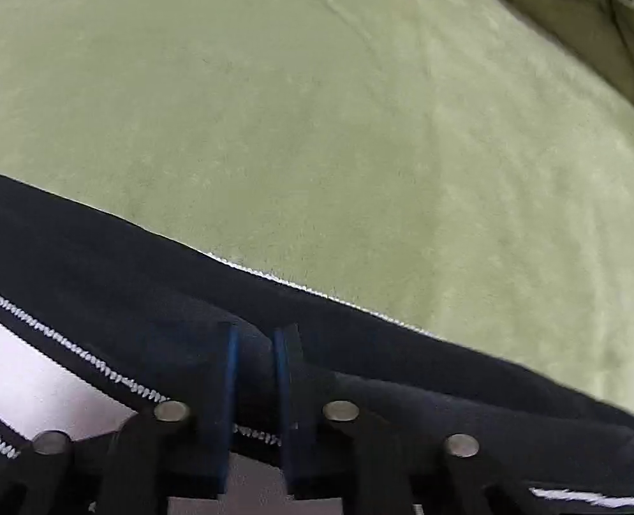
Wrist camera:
How far does the camera sit from the spot at pixel (x=451, y=508)? Report lengths in cm. Leave out the unit.

6.0

Along the camera's viewing axis, how much farther is the spot at pixel (x=272, y=247) than the spot at pixel (x=180, y=295)? Report lengths in cm. Leave out the unit.

2.6

Find the distance between the spot at pixel (x=187, y=49) and the camera. Report lengths in cm. Leave out the unit.

19.3

Estimate the real-world distance between the spot at pixel (x=162, y=118) and the spot at pixel (x=451, y=508). Report lengths in cm. Leave out the unit.

18.3

how far away is the spot at pixel (x=243, y=152) from the camera in this shot
Report lengths in cm. Leave out the unit.

16.6

